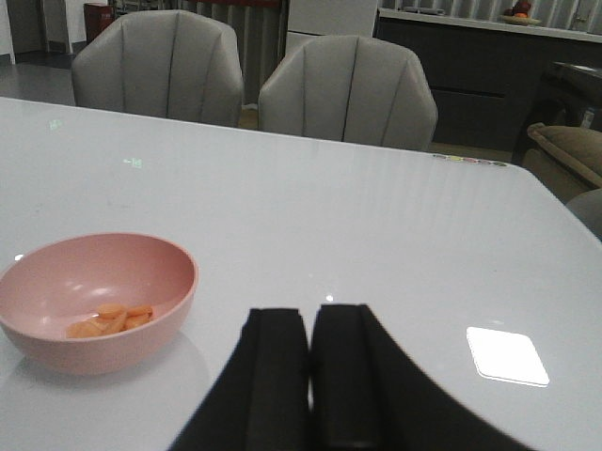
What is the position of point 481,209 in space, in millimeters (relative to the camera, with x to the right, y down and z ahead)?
(266, -8, 676)

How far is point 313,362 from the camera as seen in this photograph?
0.10m

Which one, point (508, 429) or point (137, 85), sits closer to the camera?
point (508, 429)

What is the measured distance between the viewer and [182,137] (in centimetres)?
82.4

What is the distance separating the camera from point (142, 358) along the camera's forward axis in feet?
1.02

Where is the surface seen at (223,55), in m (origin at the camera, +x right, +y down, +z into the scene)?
(-0.210, -0.445, 1.302)

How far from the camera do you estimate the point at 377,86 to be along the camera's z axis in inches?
50.52

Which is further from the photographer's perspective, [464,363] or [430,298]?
[430,298]

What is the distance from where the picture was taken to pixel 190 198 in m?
0.60

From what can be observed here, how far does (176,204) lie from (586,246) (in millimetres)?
526

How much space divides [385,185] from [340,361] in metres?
0.64

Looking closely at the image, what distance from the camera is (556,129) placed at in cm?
152.8

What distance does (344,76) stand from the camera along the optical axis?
1.31 metres

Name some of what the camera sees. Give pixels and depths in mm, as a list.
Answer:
- pink bowl (94,300): 379 mm

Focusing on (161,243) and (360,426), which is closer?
(360,426)

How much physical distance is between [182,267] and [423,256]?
28.5 cm

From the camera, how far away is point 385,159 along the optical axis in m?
0.84

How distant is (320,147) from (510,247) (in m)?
0.40
